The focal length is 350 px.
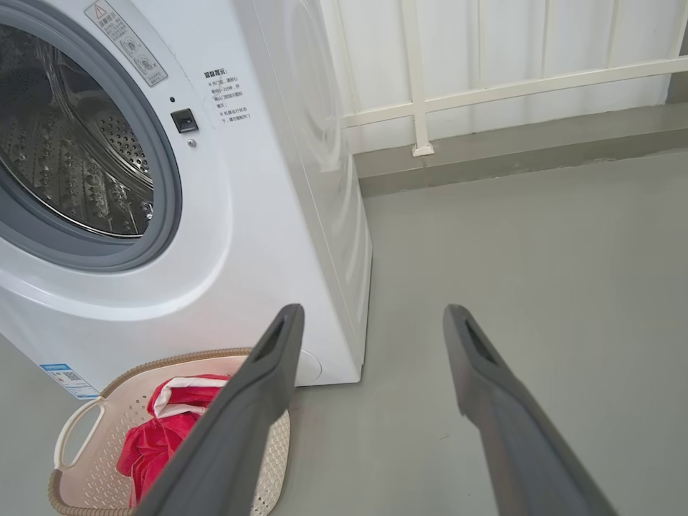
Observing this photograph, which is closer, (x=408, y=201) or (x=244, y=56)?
(x=244, y=56)

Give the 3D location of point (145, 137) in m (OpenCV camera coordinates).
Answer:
(-0.212, -0.128, 0.380)

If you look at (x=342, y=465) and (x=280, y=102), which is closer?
(x=280, y=102)

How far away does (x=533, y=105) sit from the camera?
1.177 metres

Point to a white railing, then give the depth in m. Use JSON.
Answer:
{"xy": [550, 85], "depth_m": 1.090}

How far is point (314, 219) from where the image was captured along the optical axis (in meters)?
0.437

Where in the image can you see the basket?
(79, 431)

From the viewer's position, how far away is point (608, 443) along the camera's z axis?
0.432 meters

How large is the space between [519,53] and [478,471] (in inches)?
46.69

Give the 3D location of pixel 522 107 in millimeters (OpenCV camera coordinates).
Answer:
(620, -523, 1186)

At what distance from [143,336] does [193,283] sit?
14.5 cm

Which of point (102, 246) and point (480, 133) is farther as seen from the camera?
point (480, 133)

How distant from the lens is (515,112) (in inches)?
47.11

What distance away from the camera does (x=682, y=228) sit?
0.697m

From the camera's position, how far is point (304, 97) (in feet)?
1.490

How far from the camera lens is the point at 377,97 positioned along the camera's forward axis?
1.183m

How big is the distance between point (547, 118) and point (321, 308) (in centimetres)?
117.1

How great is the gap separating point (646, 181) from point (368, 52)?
0.876 meters

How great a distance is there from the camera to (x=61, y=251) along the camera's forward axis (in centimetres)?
49.9
